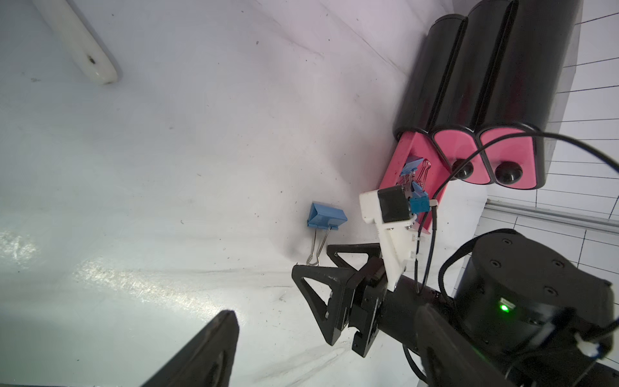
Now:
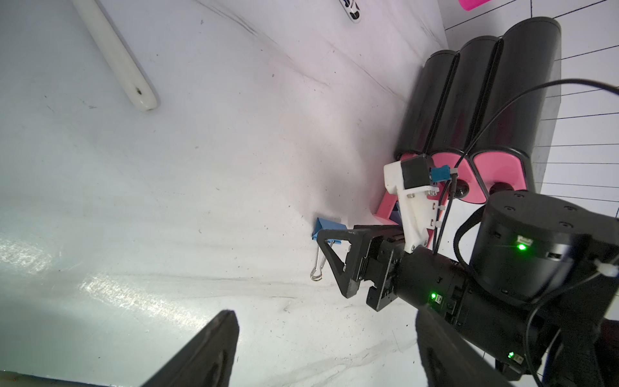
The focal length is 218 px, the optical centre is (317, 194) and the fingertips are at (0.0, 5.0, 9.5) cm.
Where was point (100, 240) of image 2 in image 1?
[65, 236]
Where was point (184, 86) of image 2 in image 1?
[150, 54]
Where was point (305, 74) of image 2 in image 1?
[294, 42]
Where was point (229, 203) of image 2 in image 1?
[214, 191]
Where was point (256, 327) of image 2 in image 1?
[250, 318]
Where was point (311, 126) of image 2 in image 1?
[303, 103]
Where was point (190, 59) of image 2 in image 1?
[155, 21]
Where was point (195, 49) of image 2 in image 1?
[159, 8]
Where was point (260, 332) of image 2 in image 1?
[255, 322]
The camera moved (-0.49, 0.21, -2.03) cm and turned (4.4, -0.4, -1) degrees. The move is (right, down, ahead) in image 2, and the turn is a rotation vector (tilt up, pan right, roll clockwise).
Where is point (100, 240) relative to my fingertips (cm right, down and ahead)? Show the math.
Same point in image 1: (65, 236)
Lens distortion: small
Without the rotation = (65, 236) rotated by (-4.4, 0.4, 1) degrees = (63, 249)
Parallax in x = 63 - 100 = -37 px
Pixels from centre = 63 - 317 = -254 px
Depth = (focal length * move right - pixels from centre * move ahead) / parallax = (218 * (-0.49) - (-254) * (-2.03)) / (-37) = (-106.82 - 515.62) / (-37) = -622.44 / (-37) = 16.8 cm
Right of the camera: about -16.9 cm
Down from the camera: about 3.3 cm
Offset = (right, down, depth) - fingertips = (-16.9, 3.3, 16.8) - (0.0, 5.0, 9.5) = (-16.9, -1.7, 7.3) cm
Is that point where the fingertips would close? no
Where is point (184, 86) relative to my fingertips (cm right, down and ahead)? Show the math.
Same point in image 1: (150, 54)
Lens distortion: small
Without the rotation = (150, 54) rotated by (-4.4, 0.4, 1) degrees = (162, 75)
Parallax in x = 162 - 184 = -22 px
Pixels from centre = 162 - 317 = -155 px
Depth = (focal length * move right - pixels from centre * move ahead) / parallax = (218 * (-0.49) - (-155) * (-2.03)) / (-22) = (-106.82 - 314.65) / (-22) = -421.47 / (-22) = 19.2 cm
Right of the camera: about -11.8 cm
Down from the camera: about -8.9 cm
Offset = (right, down, depth) - fingertips = (-11.8, -8.9, 19.2) - (0.0, 5.0, 9.5) = (-11.8, -13.9, 9.7) cm
Is that point where the fingertips would close? no
